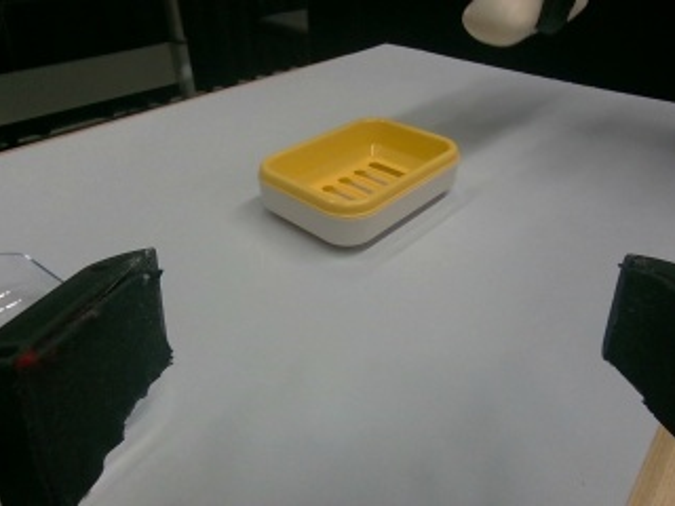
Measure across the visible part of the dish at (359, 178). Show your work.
Actual size ≈ 13.5 cm
Opposite edges: (279, 215), (454, 143)
Size in pixels = √((454 - 279)² + (215 - 143)²) = 189 px
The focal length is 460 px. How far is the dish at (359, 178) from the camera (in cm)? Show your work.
Distance from the camera = focal length · actual size / size in pixels = 460 · 13.5 / 189 = 32.9 cm
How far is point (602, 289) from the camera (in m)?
0.258
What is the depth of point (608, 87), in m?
0.615
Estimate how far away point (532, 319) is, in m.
0.240
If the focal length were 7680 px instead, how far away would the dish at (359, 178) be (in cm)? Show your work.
Distance from the camera = focal length · actual size / size in pixels = 7680 · 13.5 / 189 = 548.6 cm
